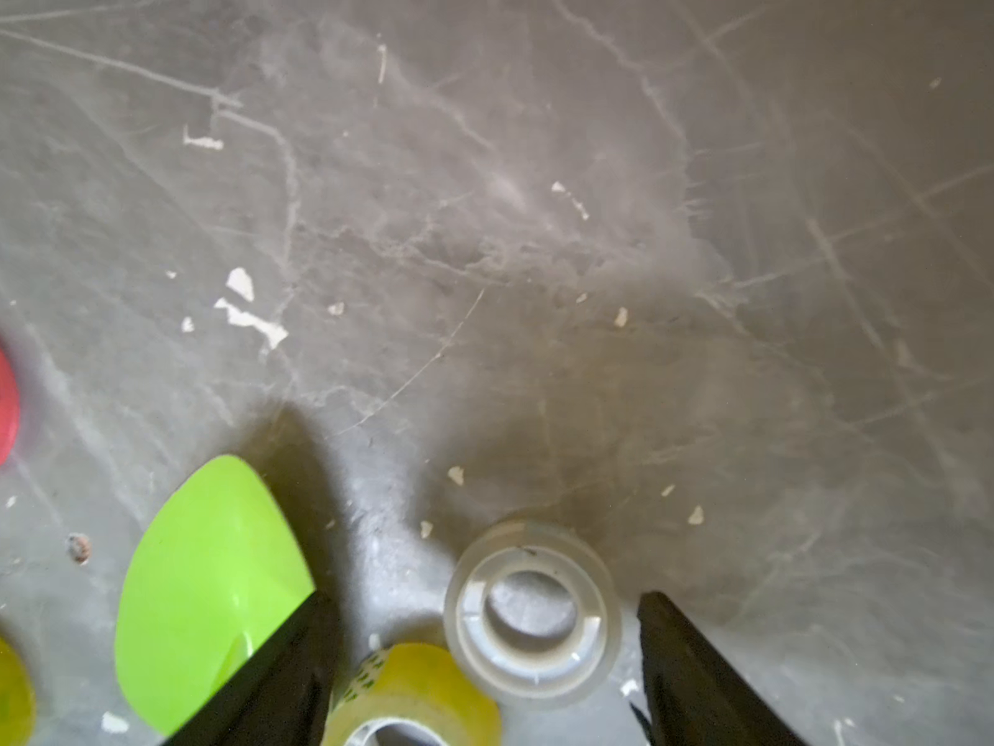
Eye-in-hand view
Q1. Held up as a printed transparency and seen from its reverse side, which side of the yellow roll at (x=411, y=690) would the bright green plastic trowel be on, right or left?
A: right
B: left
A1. A

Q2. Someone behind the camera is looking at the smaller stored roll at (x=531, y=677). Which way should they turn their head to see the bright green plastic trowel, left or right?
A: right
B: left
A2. B

